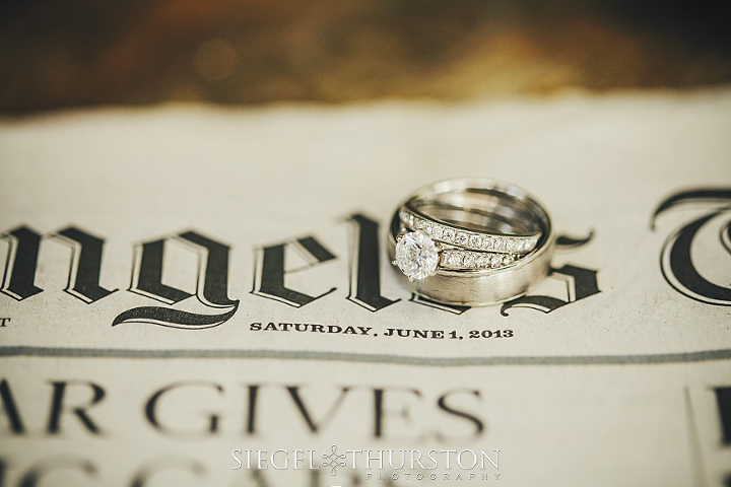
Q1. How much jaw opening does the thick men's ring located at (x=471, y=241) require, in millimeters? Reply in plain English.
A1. That'd be about 23mm.

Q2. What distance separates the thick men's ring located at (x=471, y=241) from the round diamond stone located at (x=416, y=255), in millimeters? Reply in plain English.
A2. My estimate is 9mm.

